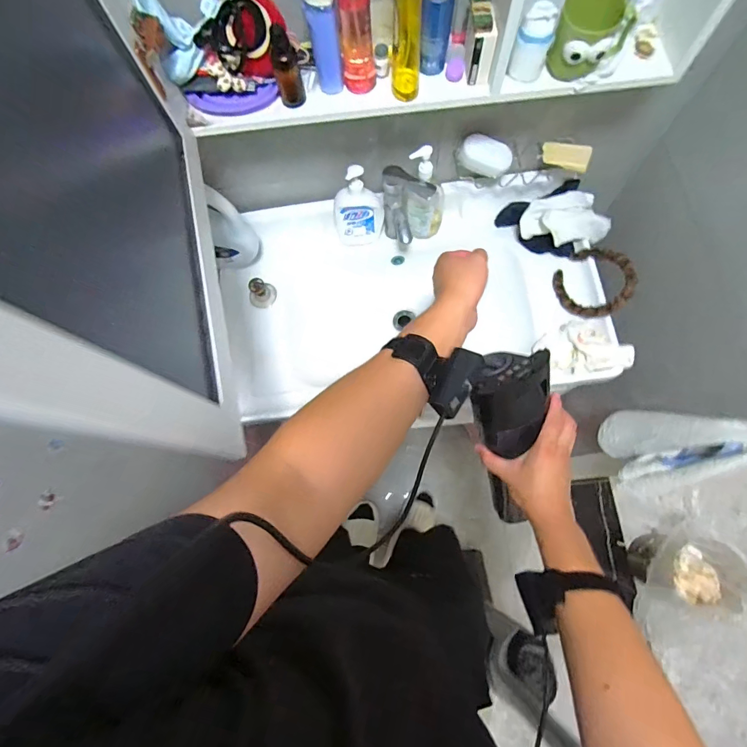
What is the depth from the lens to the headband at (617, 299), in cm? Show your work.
Opposite edges: (552, 282), (637, 282)
Physical span across the line of sight ≈ 17.5 cm
Span in pixels = 637 - 552 = 85 px
Focal length ≈ 400 px
Depth = focal length × physical span / span in pixels = 400 × 17.5 / 85 = 82.4 cm
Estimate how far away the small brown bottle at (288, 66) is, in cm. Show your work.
Opposite edges: (276, 23), (295, 108)
Physical span across the line of sight ≈ 12.0 cm
Span in pixels = √((295 - 276)² + (108 - 23)²) = 87 px
Depth = focal length × physical span / span in pixels = 400 × 12.0 / 87 = 55.2 cm
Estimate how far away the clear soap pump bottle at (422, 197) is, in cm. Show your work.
Opposite edges: (425, 145), (424, 238)
Physical span across the line of sight ≈ 19.1 cm
Span in pixels = √((425 - 424)² + (238 - 145)²) = 93 px
Depth = focal length × physical span / span in pixels = 400 × 19.1 / 93 = 82.2 cm
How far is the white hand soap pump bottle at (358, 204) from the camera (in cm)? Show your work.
Opposite edges: (354, 164), (361, 245)
Physical span across the line of sight ≈ 17.4 cm
Span in pixels = √((361 - 354)² + (245 - 164)²) = 81 px
Depth = focal length × physical span / span in pixels = 400 × 17.4 / 81 = 85.9 cm
